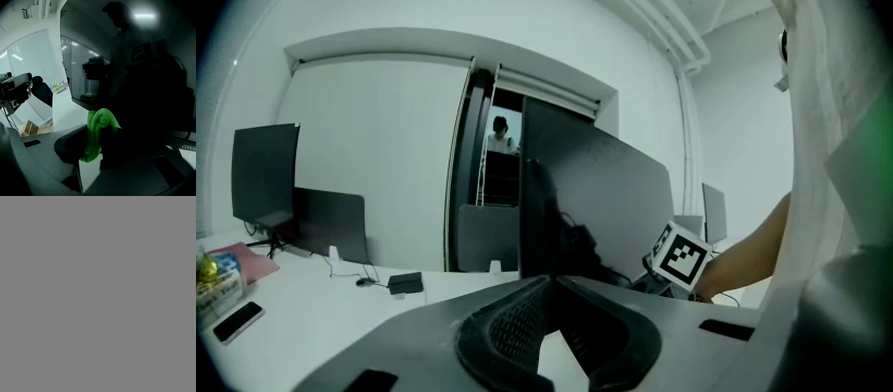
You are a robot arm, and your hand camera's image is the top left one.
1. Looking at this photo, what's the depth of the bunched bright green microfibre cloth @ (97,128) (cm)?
8.8 cm.
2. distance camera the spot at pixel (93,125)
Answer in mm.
89 mm.
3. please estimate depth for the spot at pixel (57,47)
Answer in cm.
98.9 cm.
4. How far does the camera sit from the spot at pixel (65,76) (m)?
1.436 m.
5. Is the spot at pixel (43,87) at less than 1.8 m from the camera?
Yes.
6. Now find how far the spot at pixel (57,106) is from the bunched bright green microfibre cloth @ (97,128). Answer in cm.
50.3 cm.
